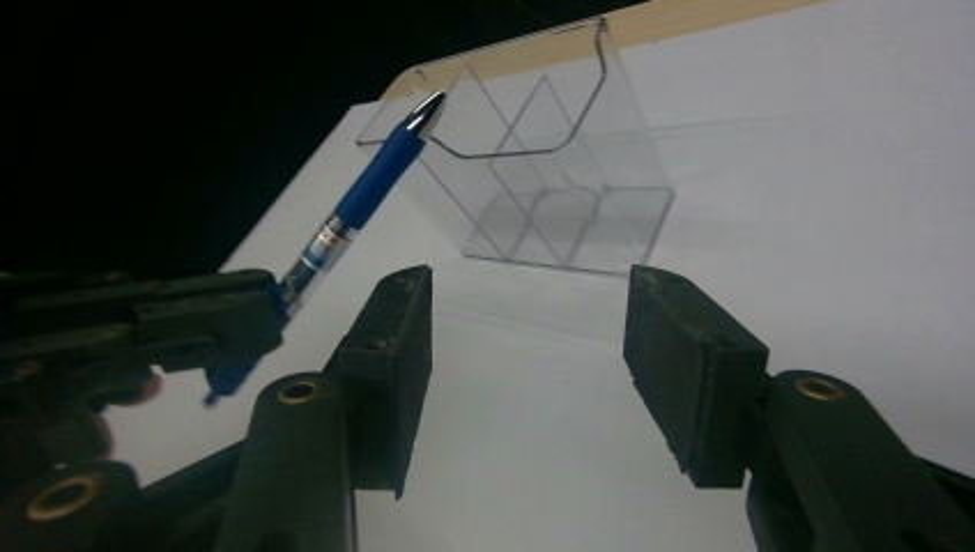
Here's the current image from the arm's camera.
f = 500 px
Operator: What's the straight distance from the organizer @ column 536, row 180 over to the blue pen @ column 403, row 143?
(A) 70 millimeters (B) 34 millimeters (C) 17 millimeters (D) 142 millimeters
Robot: (A)
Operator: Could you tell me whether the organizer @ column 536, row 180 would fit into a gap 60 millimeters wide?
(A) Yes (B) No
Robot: (B)
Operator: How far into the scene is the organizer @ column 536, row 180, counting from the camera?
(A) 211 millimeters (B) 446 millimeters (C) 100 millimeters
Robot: (A)
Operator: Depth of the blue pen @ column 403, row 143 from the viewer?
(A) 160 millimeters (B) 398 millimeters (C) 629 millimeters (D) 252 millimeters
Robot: (A)
